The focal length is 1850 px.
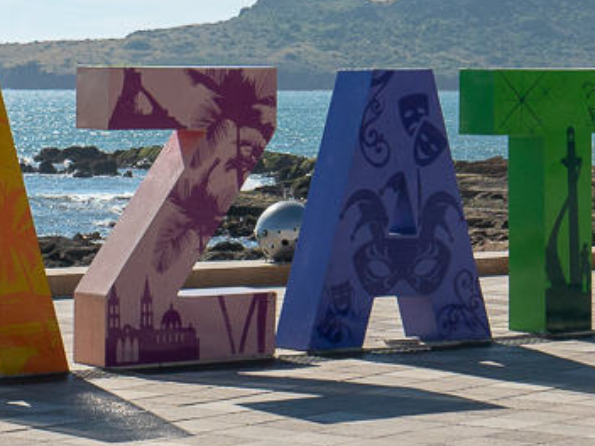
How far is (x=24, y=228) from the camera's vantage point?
1197 centimetres

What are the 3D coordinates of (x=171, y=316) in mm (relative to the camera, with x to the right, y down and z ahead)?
(-856, 638, 12568)

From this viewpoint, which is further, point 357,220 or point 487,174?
point 487,174

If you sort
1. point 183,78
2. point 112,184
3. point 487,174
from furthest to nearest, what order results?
point 112,184, point 487,174, point 183,78

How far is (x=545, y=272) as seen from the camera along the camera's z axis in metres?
14.3

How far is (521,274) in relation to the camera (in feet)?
47.2

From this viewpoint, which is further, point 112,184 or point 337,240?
point 112,184

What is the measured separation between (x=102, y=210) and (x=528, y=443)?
5482cm

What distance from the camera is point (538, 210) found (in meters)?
14.2

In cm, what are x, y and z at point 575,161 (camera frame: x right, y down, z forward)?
(214, -48, 1430)

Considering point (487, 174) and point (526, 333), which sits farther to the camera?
point (487, 174)

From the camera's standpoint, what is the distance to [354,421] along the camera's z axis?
34.2 feet

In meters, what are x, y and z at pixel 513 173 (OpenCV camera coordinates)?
(1.68, -0.39, 14.43)

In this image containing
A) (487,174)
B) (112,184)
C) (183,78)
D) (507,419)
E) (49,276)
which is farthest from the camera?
(112,184)

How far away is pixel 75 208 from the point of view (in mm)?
64504

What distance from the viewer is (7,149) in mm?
11914

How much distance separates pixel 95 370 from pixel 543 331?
12.4 ft

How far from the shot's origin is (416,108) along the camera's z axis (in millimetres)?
13552

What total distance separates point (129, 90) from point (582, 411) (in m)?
3.64

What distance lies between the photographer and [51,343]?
12.0 metres

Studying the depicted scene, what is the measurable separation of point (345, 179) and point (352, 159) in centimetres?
15

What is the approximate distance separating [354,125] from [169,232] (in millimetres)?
1652

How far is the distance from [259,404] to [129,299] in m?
1.72
